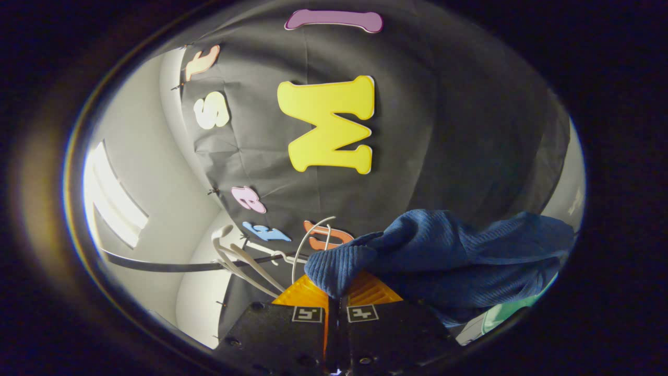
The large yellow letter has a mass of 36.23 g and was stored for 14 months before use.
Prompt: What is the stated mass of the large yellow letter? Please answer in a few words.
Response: 36.23 g

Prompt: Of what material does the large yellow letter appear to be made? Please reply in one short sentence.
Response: It appears to be made of foam.

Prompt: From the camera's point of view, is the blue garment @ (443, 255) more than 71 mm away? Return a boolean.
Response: true

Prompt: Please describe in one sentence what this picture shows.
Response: A wide-angle view shows a gripper with orange fingers at a piece of blue ribbed fabric, in front of a dark sheet bearing colourful cut-out letters.

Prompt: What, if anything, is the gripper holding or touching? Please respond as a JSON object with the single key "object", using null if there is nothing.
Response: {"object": "blue ribbed fabric"}

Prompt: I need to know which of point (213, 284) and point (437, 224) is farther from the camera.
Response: point (213, 284)

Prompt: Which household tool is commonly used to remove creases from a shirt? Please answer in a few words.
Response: A clothes iron

